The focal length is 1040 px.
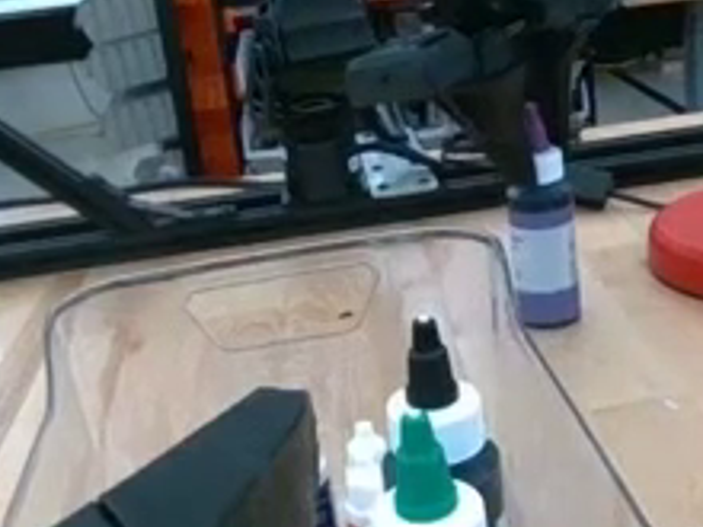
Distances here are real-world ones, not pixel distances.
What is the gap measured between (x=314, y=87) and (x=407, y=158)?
4.74 inches

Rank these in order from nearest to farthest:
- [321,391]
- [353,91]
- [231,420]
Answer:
[231,420]
[353,91]
[321,391]

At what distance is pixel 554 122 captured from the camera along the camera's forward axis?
528 mm

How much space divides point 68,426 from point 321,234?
0.903 feet

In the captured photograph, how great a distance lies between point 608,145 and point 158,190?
369 millimetres

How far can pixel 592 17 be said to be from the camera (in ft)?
1.560

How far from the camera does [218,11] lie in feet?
8.167

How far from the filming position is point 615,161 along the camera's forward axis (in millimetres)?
773

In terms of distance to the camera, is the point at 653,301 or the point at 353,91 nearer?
the point at 353,91

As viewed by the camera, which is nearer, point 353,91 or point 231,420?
point 231,420

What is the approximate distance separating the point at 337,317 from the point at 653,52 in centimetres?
201.7

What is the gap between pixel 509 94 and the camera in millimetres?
488

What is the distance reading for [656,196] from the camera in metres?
0.740

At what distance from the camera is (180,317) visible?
65.3cm

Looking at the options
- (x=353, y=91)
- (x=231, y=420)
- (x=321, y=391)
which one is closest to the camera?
(x=231, y=420)

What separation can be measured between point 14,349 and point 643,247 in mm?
399

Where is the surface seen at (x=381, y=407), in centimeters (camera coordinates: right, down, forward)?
(1.5, 6.8, 49.6)

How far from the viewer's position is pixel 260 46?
2.331ft

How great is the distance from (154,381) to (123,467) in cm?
8.7

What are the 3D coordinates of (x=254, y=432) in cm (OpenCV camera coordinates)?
(-0.8, 1.4, 8.9)

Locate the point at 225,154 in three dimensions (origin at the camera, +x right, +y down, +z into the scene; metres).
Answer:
(-0.312, -0.275, 2.629)

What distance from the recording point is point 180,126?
2.647 m
